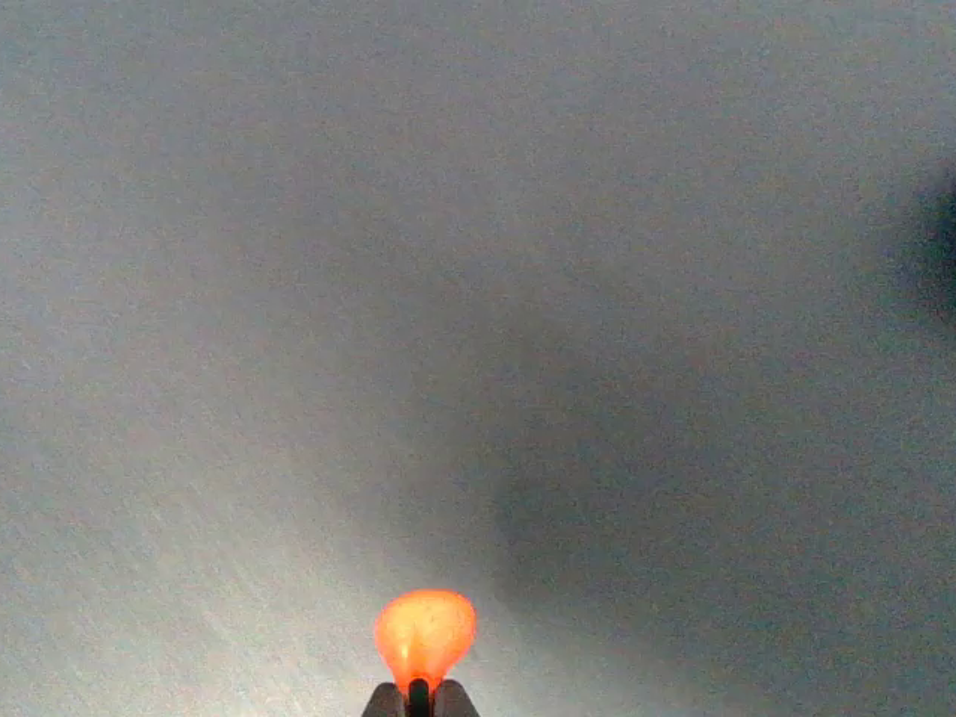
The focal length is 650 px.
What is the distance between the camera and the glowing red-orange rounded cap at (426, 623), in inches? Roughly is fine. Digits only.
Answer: 4
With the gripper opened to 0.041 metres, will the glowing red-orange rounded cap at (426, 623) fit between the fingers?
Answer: Yep.
